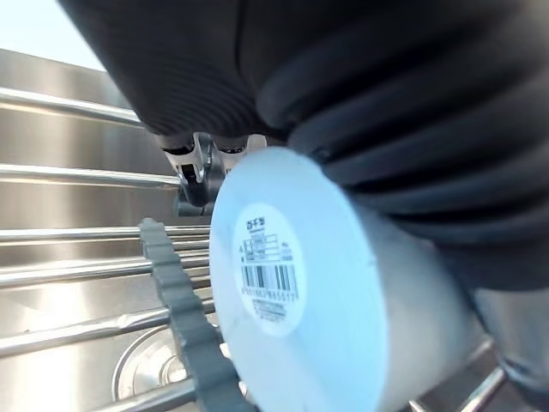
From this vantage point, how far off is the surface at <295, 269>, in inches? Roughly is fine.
3 in
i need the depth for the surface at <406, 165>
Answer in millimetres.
51 mm
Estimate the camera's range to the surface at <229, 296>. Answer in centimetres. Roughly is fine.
10 cm
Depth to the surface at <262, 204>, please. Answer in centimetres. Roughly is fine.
8 cm
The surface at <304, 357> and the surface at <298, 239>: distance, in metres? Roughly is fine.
0.03 m
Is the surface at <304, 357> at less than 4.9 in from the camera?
yep
